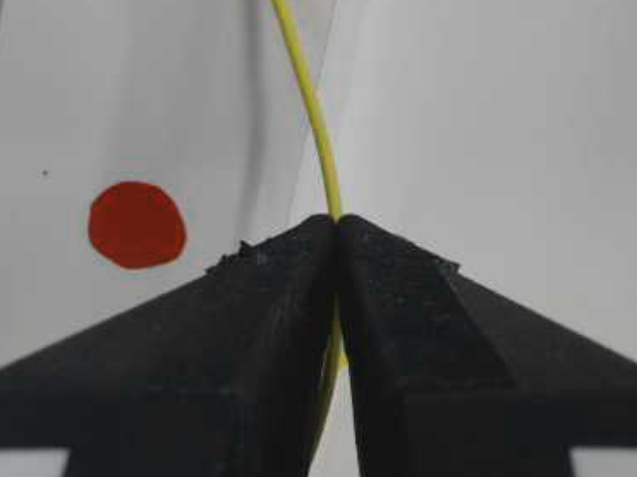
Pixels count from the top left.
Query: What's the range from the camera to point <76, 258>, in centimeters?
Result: 19.3 centimeters
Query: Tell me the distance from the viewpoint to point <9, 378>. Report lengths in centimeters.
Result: 8.0 centimeters
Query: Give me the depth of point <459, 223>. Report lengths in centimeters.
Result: 21.3 centimeters
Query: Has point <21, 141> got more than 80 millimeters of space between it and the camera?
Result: yes
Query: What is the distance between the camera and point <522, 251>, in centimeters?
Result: 21.5 centimeters
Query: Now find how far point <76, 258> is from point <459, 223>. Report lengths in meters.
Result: 0.073 meters
